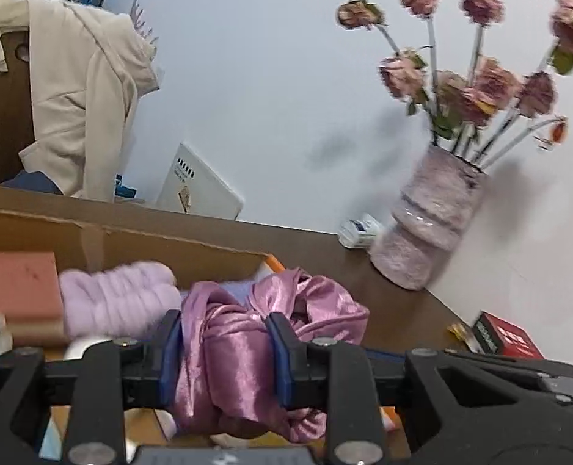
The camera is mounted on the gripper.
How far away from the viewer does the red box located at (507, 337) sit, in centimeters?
~62.0 cm

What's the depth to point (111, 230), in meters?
~0.363 m

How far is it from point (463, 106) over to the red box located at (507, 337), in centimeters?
~34.7 cm

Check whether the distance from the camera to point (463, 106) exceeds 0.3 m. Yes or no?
yes

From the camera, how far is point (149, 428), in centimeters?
~28.1 cm

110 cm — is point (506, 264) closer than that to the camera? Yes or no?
yes

